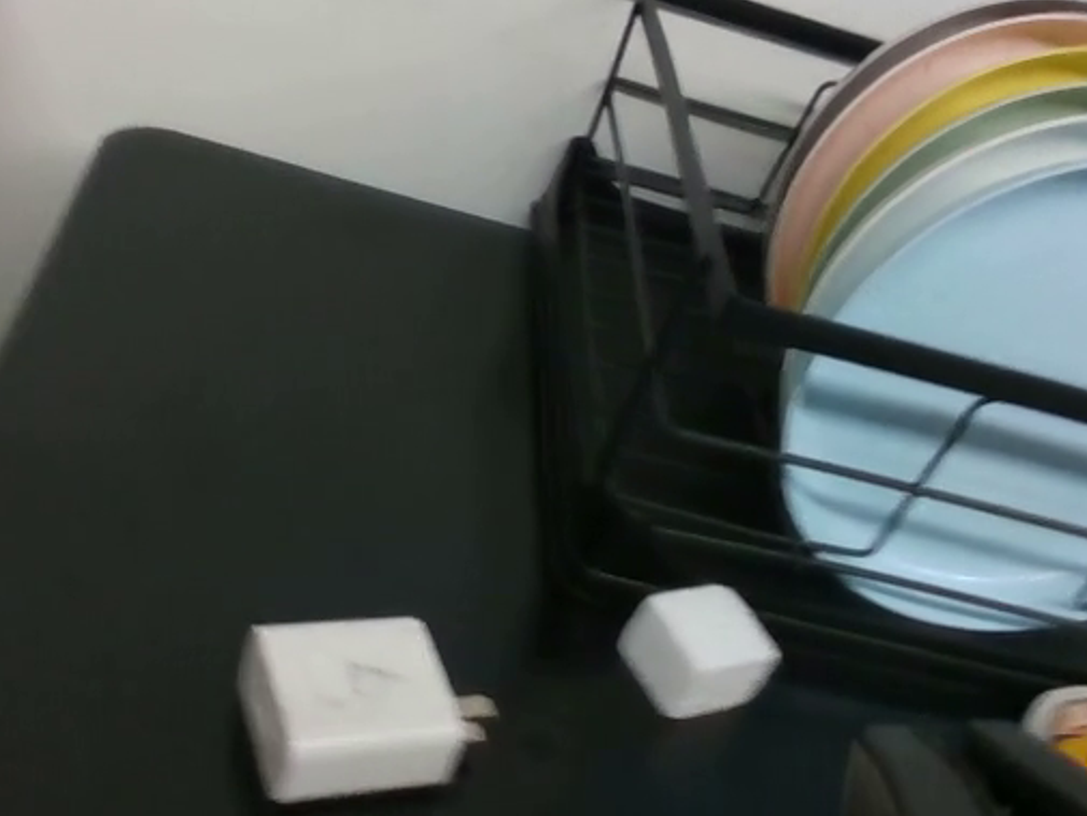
### To be placed on the white charger block seen at (698, 651), does the rack seen at (659, 343) have to go down or up in the frame?
down

### is a 0.11 meters opening between the fingers wide enough for the white charger block seen at (698, 651)?
yes

### With the gripper camera fixed, should the blue plate seen at (1019, 280) be shifted right or left to centre it horizontally?
left

### In comparison with the blue plate seen at (1019, 280), is the rack seen at (659, 343) positioned left or right in the photo?
left

### Pretend the robot grabs the blue plate seen at (1019, 280) and brings it to the white charger block seen at (698, 651). Does the gripper carry it left or right in the frame?
left

### On screen, relative to the blue plate seen at (1019, 280), is the white charger block seen at (698, 651) up or down?
down

